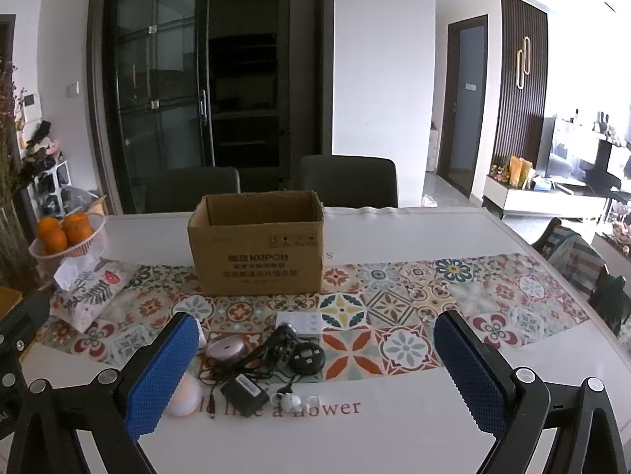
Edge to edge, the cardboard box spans 232 mm.
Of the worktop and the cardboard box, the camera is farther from the cardboard box.
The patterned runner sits 533 mm from the camera.
